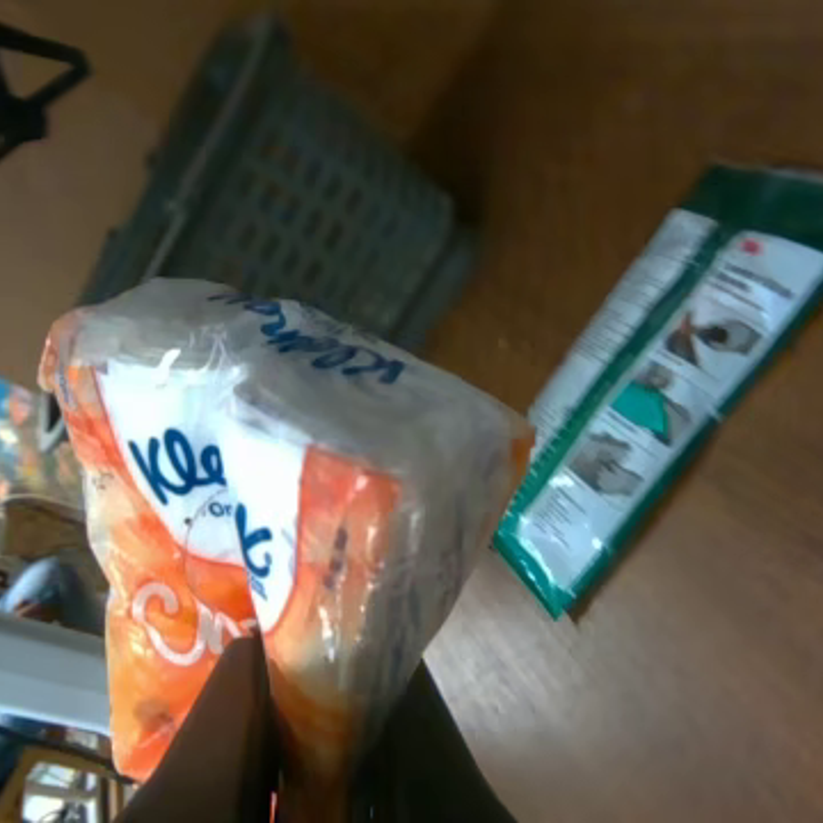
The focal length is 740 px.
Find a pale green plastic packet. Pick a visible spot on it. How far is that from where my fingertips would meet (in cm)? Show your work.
Where the fingertips would meet: pixel (307, 681), depth ≈ 9.5 cm
Pale green plastic packet: pixel (769, 229), depth ≈ 45.7 cm
Forward = object depth − fingertip depth = 45.7 − 9.5 = 36.2 cm
Right of the fingertips ≈ 28.6 cm
Down from the fingertips ≈ -14.6 cm
Total distance = √(forward² + right² + down²) = √(36.2² + 28.6² + (-14.6)²) = 48.4 cm
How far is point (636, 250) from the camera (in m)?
0.551
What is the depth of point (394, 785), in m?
0.063
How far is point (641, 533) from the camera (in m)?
0.451
